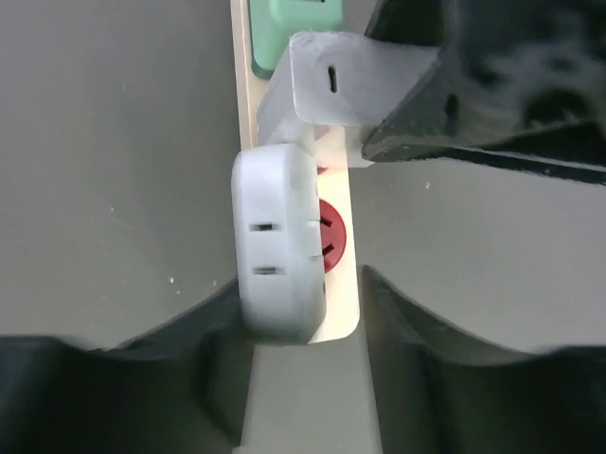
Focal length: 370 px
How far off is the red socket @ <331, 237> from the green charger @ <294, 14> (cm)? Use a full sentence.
The Euclidean distance from the green charger @ <294, 14> to the red socket @ <331, 237> measures 8.4 centimeters.
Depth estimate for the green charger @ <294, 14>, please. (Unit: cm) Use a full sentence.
The distance from the camera to the green charger @ <294, 14> is 11.9 centimeters.
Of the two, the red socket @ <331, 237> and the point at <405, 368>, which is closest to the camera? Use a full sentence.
Of the red socket @ <331, 237> and the point at <405, 368>, nearest the camera position is the point at <405, 368>.
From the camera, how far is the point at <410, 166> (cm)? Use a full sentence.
The point at <410, 166> is at a depth of 20.8 centimeters.
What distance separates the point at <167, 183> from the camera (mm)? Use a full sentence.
From the viewpoint of this photo, the point at <167, 183> is 184 millimeters away.
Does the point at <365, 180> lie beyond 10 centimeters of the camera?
Yes.
